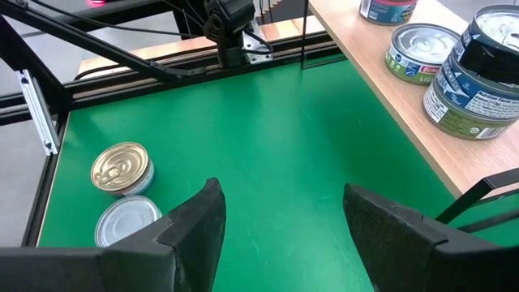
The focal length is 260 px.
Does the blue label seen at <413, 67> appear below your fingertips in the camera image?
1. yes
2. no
2. no
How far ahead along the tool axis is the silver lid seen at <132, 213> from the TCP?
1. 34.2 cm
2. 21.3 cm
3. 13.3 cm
2. 21.3 cm
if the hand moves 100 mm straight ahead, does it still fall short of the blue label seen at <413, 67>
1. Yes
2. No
1. Yes
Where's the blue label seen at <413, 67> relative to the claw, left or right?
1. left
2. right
2. right
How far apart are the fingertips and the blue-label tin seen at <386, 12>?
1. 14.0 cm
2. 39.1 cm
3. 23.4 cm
2. 39.1 cm
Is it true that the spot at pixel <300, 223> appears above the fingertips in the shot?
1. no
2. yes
1. no
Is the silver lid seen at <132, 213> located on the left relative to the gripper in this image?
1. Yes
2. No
1. Yes
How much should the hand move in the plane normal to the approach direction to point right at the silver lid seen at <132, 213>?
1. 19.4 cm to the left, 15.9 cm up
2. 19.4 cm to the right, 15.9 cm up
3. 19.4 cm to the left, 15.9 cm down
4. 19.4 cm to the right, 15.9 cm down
3. 19.4 cm to the left, 15.9 cm down
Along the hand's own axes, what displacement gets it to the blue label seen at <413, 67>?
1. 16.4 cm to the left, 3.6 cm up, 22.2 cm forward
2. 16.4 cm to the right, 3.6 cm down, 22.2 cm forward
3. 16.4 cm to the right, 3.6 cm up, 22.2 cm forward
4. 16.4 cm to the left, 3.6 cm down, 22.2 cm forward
3. 16.4 cm to the right, 3.6 cm up, 22.2 cm forward
